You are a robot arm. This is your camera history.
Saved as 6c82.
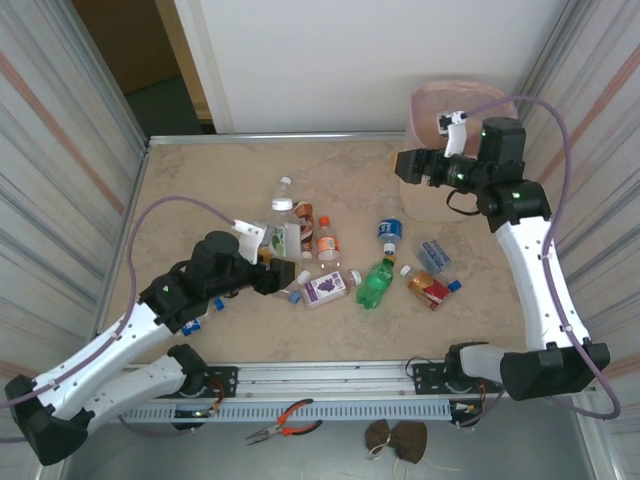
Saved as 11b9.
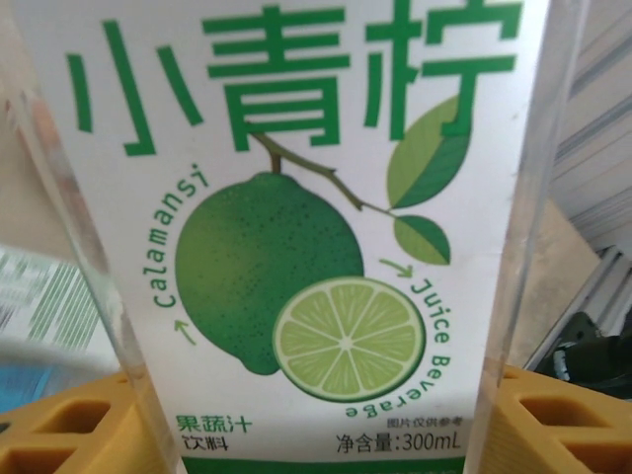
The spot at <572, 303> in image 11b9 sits 52cm from the camera.
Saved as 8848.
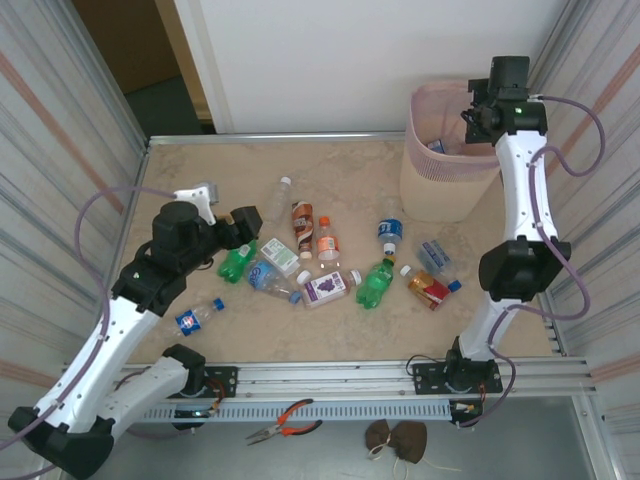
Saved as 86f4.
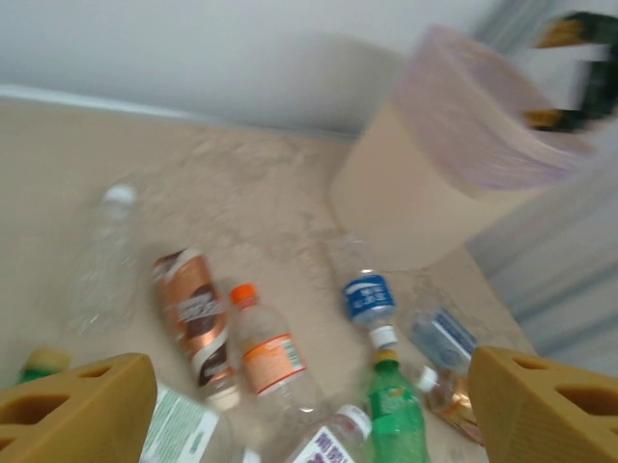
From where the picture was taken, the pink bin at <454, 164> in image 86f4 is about 45cm away.
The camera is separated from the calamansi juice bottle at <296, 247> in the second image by 5cm.
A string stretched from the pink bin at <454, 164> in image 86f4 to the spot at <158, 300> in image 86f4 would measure 38cm.
